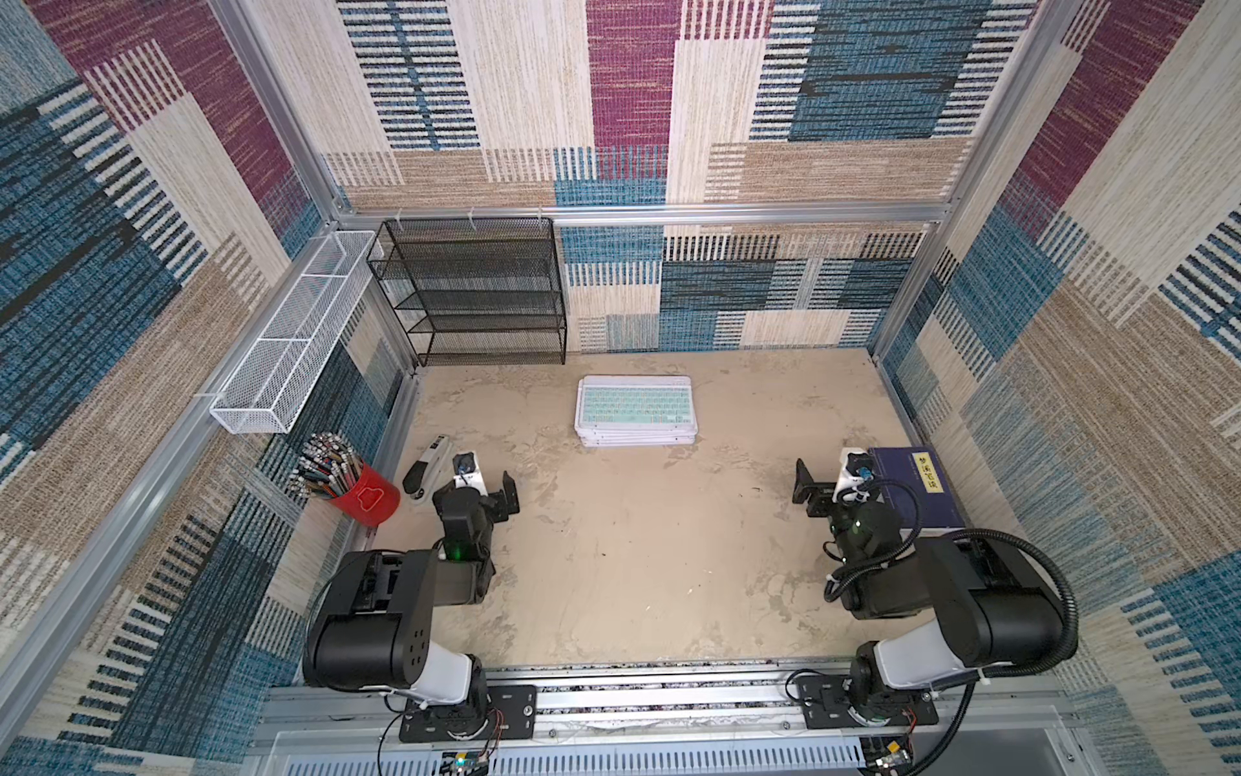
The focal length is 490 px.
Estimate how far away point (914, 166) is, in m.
0.912
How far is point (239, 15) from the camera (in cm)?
69.7
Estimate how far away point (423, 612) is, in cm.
47.8
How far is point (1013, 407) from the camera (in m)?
0.842
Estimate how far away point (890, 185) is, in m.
0.942
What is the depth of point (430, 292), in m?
1.108
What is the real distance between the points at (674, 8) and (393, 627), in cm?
86.9
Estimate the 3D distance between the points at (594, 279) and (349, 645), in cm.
84.7
